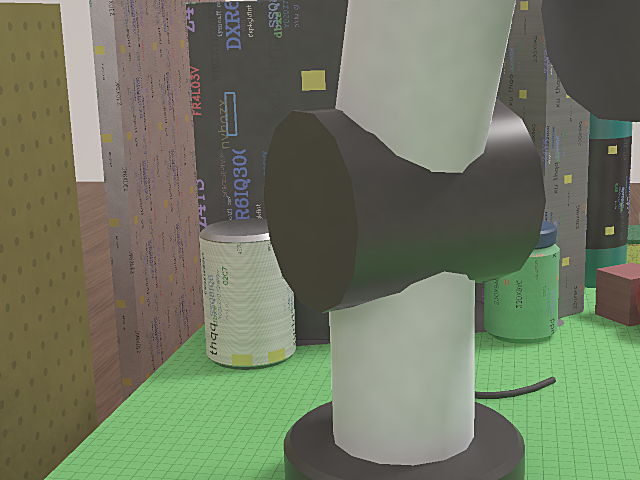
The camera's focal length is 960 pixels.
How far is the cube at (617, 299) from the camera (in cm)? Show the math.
Real size ≈ 5.2 cm
Edge pixels: (617, 265), (617, 322)
Size in pixels = 322 - 265 = 57 px
Depth = focal length · real size / size in pixels = 960 · 5.2 / 57 = 87.6 cm
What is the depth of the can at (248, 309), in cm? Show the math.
Real size ≈ 12.2 cm
Edge pixels: (243, 219), (252, 368)
Size in pixels = √((252 - 243)² + (368 - 219)²) = 149 px
Depth = focal length · real size / size in pixels = 960 · 12.2 / 149 = 78.6 cm
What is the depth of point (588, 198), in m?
0.942
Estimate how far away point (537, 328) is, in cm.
79.7
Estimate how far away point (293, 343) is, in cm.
78.6
